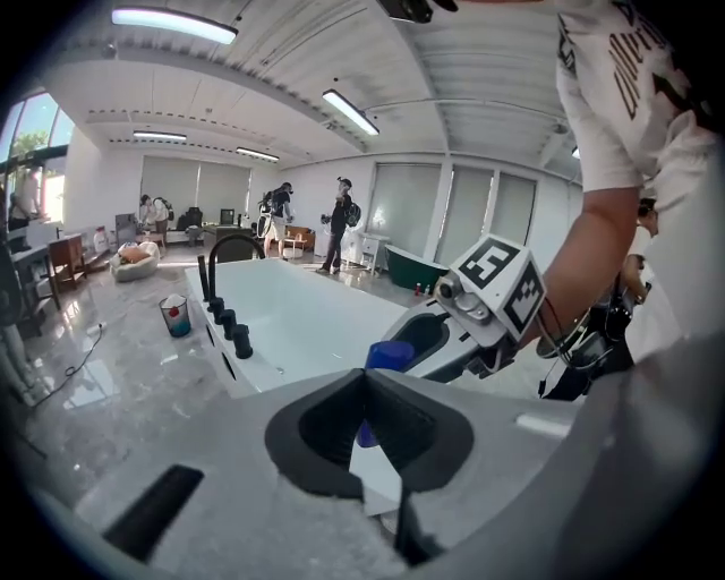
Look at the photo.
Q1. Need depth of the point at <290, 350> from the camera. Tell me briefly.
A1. The point at <290, 350> sits 3.5 feet from the camera.

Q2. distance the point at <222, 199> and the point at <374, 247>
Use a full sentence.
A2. A straight line from the point at <222, 199> to the point at <374, 247> would be 16.7 feet long.

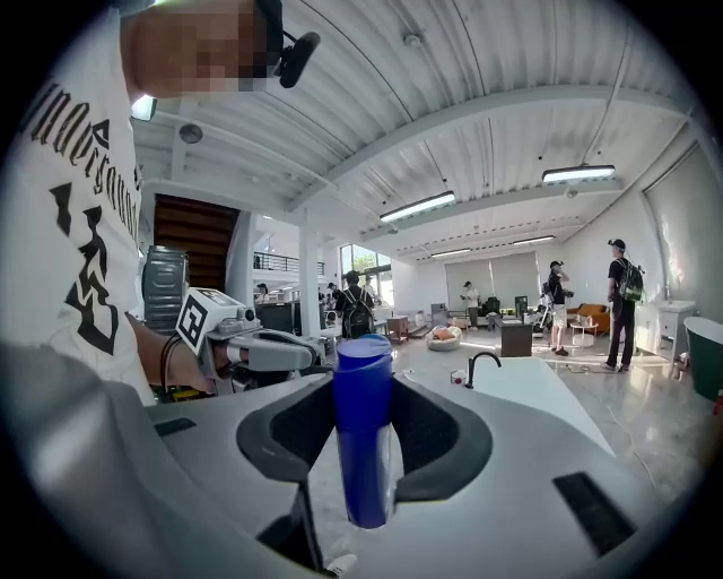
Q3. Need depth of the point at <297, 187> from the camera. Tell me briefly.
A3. The point at <297, 187> sits 7.2 feet from the camera.

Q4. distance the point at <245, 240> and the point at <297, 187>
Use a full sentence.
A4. A straight line from the point at <245, 240> to the point at <297, 187> would be 3.7 feet long.

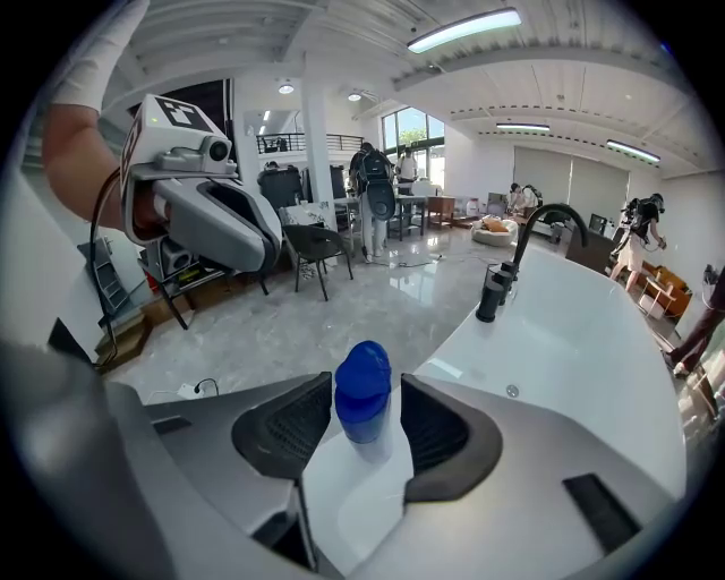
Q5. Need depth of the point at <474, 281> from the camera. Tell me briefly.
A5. The point at <474, 281> sits 5.5 feet from the camera.

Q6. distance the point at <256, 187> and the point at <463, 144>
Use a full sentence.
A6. A straight line from the point at <256, 187> to the point at <463, 144> would be 18.3 feet long.

